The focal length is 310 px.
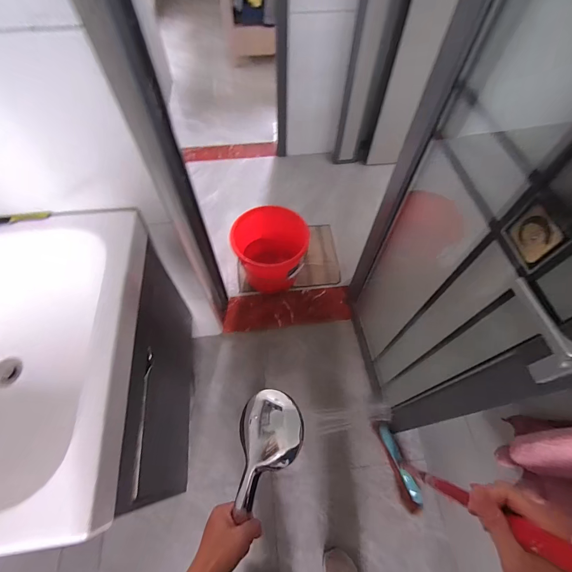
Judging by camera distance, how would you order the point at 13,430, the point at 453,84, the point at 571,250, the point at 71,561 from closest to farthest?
1. the point at 571,250
2. the point at 453,84
3. the point at 13,430
4. the point at 71,561

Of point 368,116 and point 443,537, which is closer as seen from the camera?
point 443,537

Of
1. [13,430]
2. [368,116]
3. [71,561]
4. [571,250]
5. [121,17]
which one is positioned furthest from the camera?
[368,116]

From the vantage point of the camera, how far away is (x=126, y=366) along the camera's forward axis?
1.919 ft

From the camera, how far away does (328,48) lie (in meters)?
1.48

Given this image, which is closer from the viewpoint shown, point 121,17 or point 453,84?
point 121,17

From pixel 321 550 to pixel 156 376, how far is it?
2.819 feet

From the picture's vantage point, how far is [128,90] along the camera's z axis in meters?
0.55

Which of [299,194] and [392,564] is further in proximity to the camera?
[299,194]

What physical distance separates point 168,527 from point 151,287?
894 mm

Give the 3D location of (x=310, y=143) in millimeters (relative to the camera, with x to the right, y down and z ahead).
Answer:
(147, -863, 1875)

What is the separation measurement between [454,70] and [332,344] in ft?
3.54

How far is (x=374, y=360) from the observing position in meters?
1.25

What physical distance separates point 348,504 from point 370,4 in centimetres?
199.5

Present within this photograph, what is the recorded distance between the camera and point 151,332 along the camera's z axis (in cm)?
80.0

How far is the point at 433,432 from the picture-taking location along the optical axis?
1140mm

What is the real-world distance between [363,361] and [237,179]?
1218 millimetres

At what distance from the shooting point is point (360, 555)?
1037 millimetres

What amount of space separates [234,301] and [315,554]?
99.8 cm

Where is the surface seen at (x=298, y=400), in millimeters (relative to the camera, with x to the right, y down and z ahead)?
(52, 472, 1279)

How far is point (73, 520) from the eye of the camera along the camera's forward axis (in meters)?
0.43

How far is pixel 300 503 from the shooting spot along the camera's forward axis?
1.13m

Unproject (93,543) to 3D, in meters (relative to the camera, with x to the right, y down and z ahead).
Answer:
(-0.636, 0.847, 1.023)
